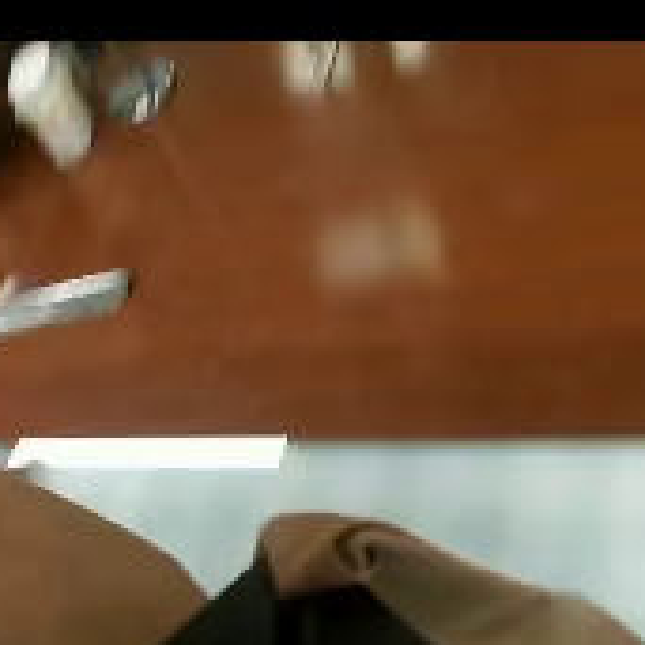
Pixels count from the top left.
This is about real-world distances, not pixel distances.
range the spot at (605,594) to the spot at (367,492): 8.0 in.
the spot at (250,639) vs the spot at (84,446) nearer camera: The spot at (250,639).
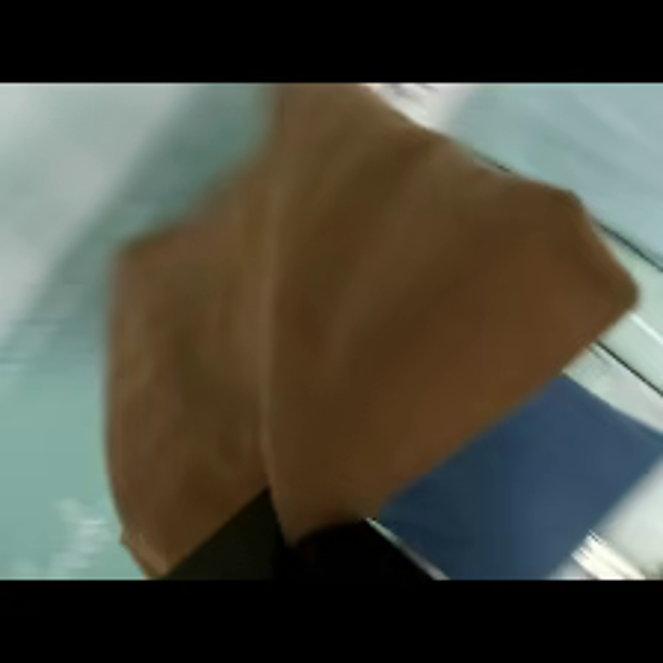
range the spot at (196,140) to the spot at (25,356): 8.1 in.
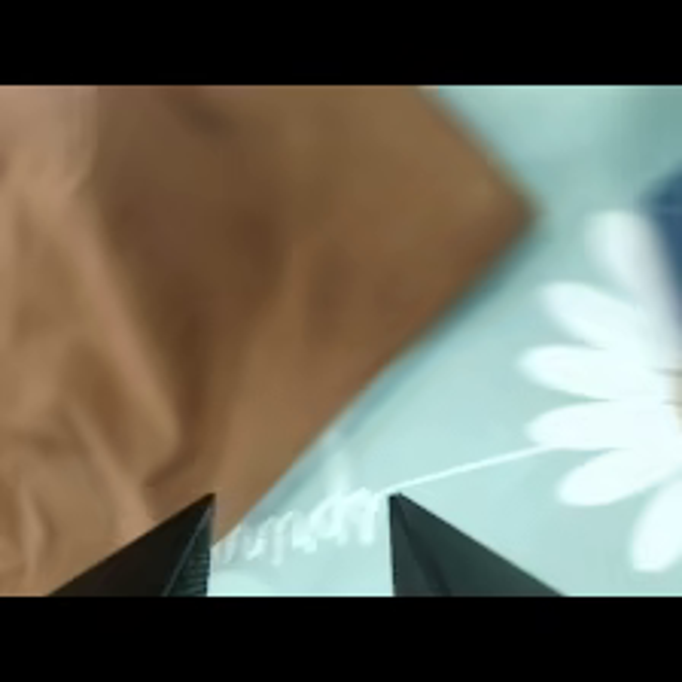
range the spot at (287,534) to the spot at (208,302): 4.0 in.
